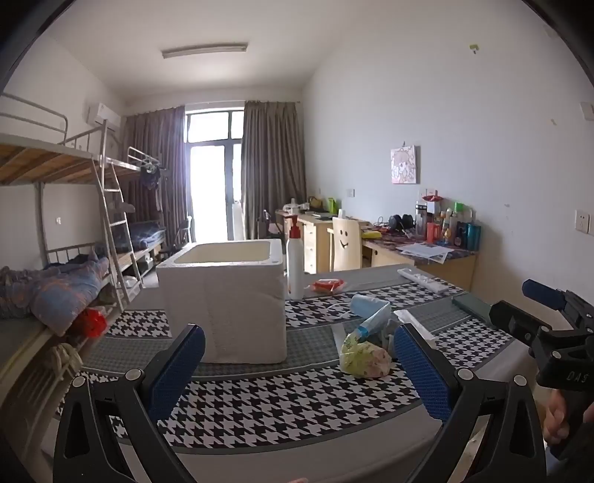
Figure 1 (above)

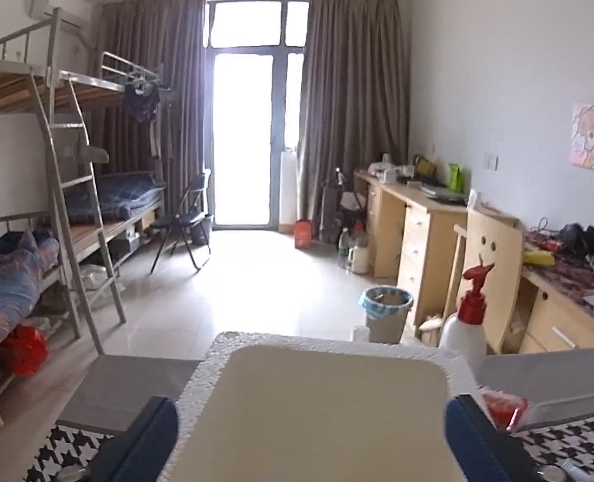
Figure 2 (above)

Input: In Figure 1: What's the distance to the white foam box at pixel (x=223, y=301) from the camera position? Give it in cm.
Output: Approximately 28.9 centimeters.
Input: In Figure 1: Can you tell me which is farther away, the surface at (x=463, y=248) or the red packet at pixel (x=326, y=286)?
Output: That would be the surface at (x=463, y=248).
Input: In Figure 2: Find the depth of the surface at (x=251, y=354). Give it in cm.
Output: 23.7 centimeters or so.
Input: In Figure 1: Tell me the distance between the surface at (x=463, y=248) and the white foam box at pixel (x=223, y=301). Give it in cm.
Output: Around 130.2 centimeters.
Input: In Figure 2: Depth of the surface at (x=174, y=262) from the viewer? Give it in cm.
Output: I'd estimate 302.9 centimeters.
